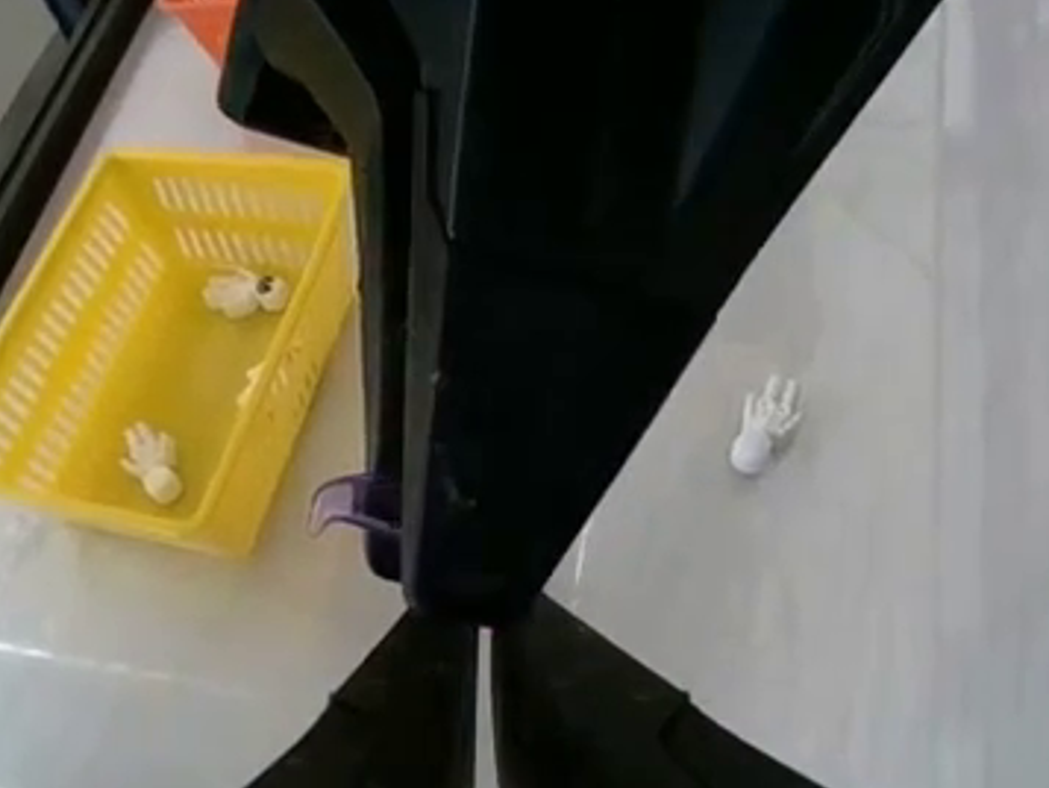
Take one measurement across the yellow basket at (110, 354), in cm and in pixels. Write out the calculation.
Physical size: about 11.5 cm
Edges: (30, 278), (313, 393)
Size in the image = sqrt((313 - 30)^2 + (393 - 278)^2) = 305 px
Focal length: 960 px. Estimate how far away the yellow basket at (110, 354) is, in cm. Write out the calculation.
Depth = focal length * physical size / size in the image = 960 * 11.5 / 305 = 36.2 cm
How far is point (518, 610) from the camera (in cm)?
9.6
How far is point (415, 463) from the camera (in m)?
0.094
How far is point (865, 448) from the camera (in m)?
0.304
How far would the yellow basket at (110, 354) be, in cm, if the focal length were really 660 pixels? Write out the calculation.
Depth = focal length * physical size / size in the image = 660 * 11.5 / 305 = 24.9 cm
